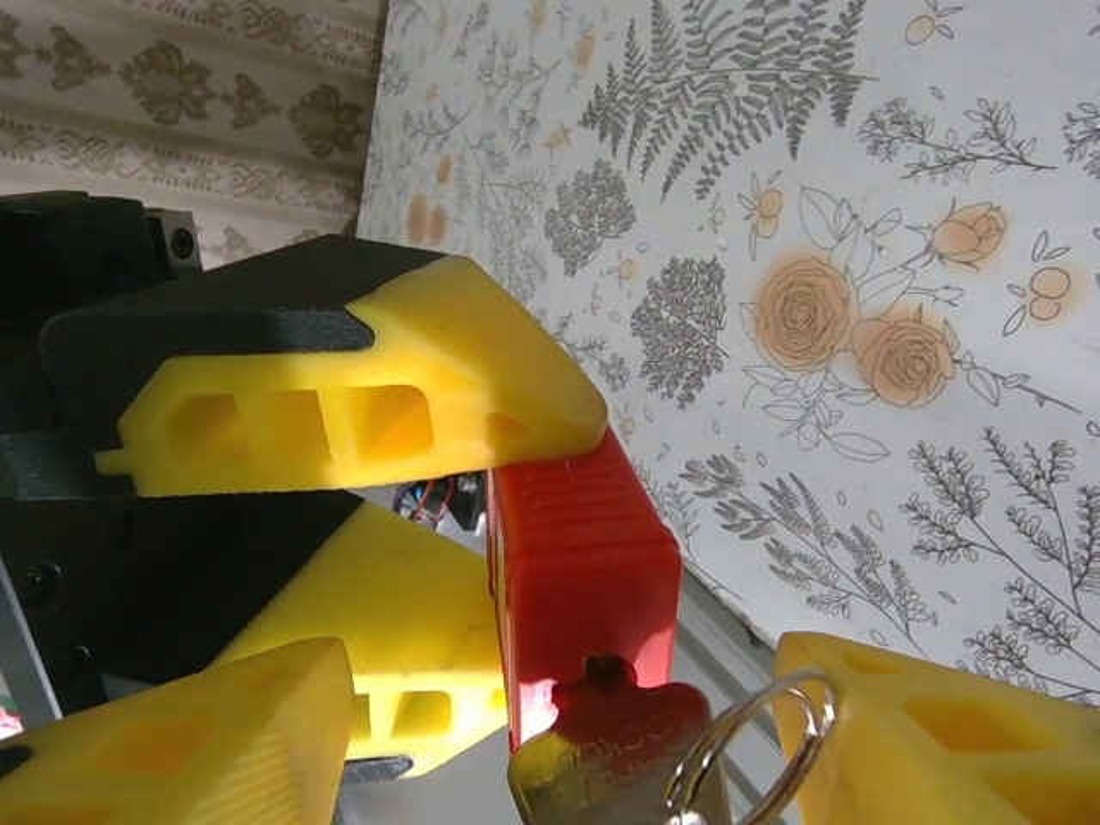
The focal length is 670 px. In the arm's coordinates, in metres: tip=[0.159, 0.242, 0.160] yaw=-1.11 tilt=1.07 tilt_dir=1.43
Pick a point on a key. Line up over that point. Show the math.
Key: pixel (593, 770)
Where the gripper would land: (1031, 564)
Gap right in the picture ~ 0.019 m, after correcting for the viewing angle (in raw pixels, the point is left of the landing spot)
Gap up in the picture ~ -0.005 m
Picture right, in the arm's axes = (cos(yaw), sin(yaw)) = (cos(-1.11), sin(-1.11)) = (0.445, -0.896)
Picture up, in the arm's axes = (-sin(yaw), cos(yaw)) = (0.896, 0.445)
Move = gap right * picture right + gap up * picture up = 0.019 * (0.445, -0.896) + (-0.005) * (0.896, 0.445) = (0.004, -0.019) m
Goal = tip + move = (0.159, 0.242) + (0.004, -0.019) = (0.163, 0.223) m
Distance to move = sqrt(0.004**2 + (-0.019)**2) = 0.019 m
Lined up already (within 0.02 m)? 0.019 < 0.02, so yes
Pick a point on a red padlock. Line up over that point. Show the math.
Red padlock: pixel (581, 559)
Where the gripper would land: (1031, 564)
Gap right in the picture ~ 0.018 m, after correcting for the viewing angle (in raw pixels, the point is left of the landing spot)
Gap up in the picture ~ 0.018 m
Picture right, in the arm's axes = (cos(yaw), sin(yaw)) = (cos(-1.11), sin(-1.11)) = (0.445, -0.896)
Picture up, in the arm's axes = (-sin(yaw), cos(yaw)) = (0.896, 0.445)
Move = gap right * picture right + gap up * picture up = 0.018 * (0.445, -0.896) + 0.018 * (0.896, 0.445) = (0.024, -0.008) m
Goal = tip + move = (0.159, 0.242) + (0.024, -0.008) = (0.183, 0.234) m
Distance to move = sqrt(0.024**2 + (-0.008)**2) = 0.025 m
Lined up already (within 0.02 m)? 0.025 >= 0.02, so no
